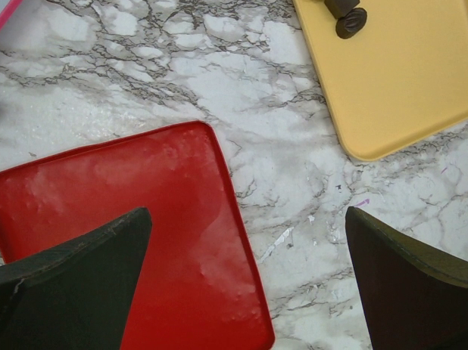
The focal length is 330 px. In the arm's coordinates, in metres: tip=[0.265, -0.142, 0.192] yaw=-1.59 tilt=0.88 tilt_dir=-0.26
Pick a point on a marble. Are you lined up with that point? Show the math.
Marble: pixel (111, 63)
Where the gripper would land if lowered straight down: (202, 186)
Gap right in the picture ≈ -0.081 m
Gap up in the picture ≈ 0.112 m
Picture right, in the arm's axes = (cos(yaw), sin(yaw)) = (cos(-1.59), sin(-1.59)) = (-0.019, -1.000)
Picture up, in the arm's axes = (-sin(yaw), cos(yaw)) = (1.000, -0.019)
Move = gap right * picture right + gap up * picture up = -0.081 * (-0.019, -1.000) + 0.112 * (1.000, -0.019) = (0.114, 0.079) m
Goal = tip + move = (0.265, -0.142) + (0.114, 0.079) = (0.379, -0.063) m
Length of the move = sqrt(0.114^2 + 0.079^2) = 0.139 m
Lined up (within 0.02 m)? 0.139 >= 0.02, so no
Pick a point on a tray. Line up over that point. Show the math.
Tray: pixel (158, 170)
Where the gripper would land if lowered straight down: (202, 186)
Gap right in the picture ≈ -0.041 m
Gap up in the picture ≈ 0.016 m
Picture right, in the arm's axes = (cos(yaw), sin(yaw)) = (cos(-1.59), sin(-1.59)) = (-0.019, -1.000)
Picture up, in the arm's axes = (-sin(yaw), cos(yaw)) = (1.000, -0.019)
Move = gap right * picture right + gap up * picture up = -0.041 * (-0.019, -1.000) + 0.016 * (1.000, -0.019) = (0.017, 0.041) m
Goal = tip + move = (0.265, -0.142) + (0.017, 0.041) = (0.282, -0.101) m
Length of the move = sqrt(0.017^2 + 0.041^2) = 0.044 m
Lined up before moving (within 0.02 m)? 0.044 >= 0.02, so no
